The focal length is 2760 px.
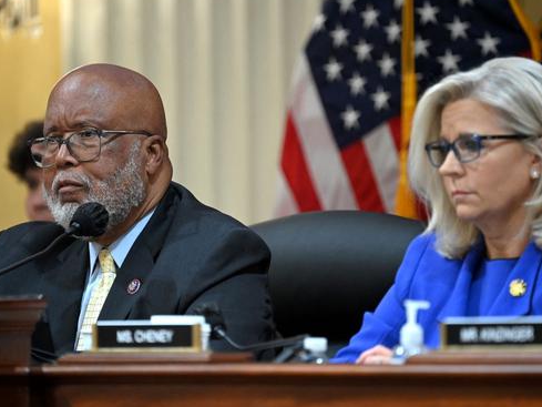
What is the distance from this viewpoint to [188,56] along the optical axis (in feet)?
40.2

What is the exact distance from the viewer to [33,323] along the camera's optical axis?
4.60 m

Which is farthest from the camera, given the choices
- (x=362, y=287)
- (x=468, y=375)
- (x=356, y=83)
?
(x=356, y=83)

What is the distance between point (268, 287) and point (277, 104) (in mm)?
5058

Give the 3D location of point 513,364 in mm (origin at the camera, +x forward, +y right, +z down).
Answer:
(3879, 340, 225)

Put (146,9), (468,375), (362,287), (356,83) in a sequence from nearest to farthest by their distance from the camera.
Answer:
(468,375), (362,287), (356,83), (146,9)

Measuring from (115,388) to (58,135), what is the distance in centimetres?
261

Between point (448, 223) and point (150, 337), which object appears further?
point (448, 223)

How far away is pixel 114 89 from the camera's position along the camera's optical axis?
272 inches

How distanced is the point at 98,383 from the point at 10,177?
9814 mm

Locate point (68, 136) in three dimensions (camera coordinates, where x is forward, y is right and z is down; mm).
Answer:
(6820, -501, -164)

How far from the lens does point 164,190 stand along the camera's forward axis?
7.13 meters

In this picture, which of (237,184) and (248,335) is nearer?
(248,335)

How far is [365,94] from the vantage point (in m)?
10.5

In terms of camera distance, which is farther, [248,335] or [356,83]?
[356,83]

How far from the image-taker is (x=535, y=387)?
3830 mm

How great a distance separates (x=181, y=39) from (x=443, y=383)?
844 cm

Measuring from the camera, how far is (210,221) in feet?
22.6

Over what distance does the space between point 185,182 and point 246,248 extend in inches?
218

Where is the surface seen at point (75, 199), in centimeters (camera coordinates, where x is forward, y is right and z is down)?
(676, -48, -1)

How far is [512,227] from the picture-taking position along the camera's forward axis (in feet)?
19.9

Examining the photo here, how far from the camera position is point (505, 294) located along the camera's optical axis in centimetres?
591

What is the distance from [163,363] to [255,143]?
7736mm
